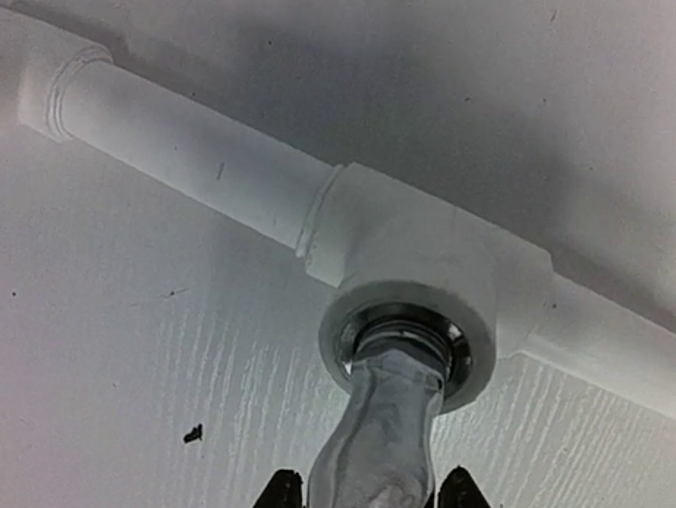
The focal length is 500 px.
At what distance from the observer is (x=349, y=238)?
0.405 feet

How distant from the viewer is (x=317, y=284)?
156 mm

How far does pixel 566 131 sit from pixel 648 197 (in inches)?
1.42

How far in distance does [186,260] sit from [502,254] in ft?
0.327

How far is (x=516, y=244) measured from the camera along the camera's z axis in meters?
0.127

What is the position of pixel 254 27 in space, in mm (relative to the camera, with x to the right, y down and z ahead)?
(-27, -71, 146)

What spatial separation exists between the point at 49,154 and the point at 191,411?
10.7 centimetres

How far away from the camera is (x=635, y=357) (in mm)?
124

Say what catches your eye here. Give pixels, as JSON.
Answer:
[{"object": "chrome water faucet", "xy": [383, 438]}]

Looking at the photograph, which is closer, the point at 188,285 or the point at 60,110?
the point at 60,110

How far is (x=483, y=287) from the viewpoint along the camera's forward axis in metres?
0.105

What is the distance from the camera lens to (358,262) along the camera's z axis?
0.113 meters

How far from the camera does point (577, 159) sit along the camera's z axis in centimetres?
14.1

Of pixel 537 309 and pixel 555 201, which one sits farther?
pixel 555 201

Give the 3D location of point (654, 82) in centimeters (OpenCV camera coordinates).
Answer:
(10.2, -5.5, 13.3)

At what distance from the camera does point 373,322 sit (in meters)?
0.098

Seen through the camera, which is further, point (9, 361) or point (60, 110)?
point (9, 361)

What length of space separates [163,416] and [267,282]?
6.8 centimetres
